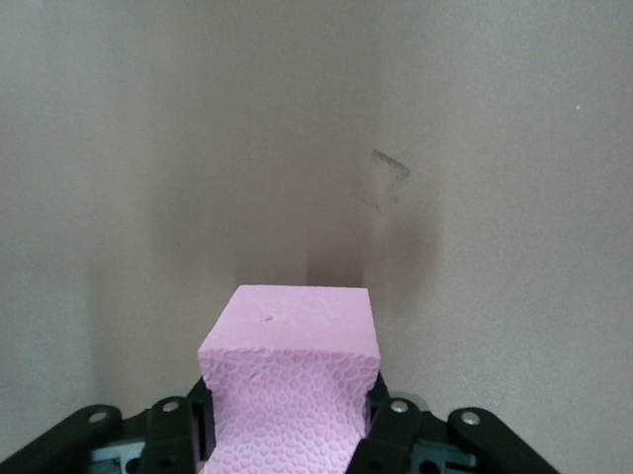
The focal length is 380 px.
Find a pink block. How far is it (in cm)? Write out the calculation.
Pixel: (289, 355)
Edge pixels: (204, 379), (375, 379)
Span in the image = 375 − 204 = 171 px
Actual span ≈ 5.5 cm
Distance = focal length × actual span ÷ span in the image = 380 × 5.5 ÷ 171 = 12.2 cm
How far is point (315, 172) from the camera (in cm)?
18.9
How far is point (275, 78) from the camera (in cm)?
18.7
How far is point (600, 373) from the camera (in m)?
0.172
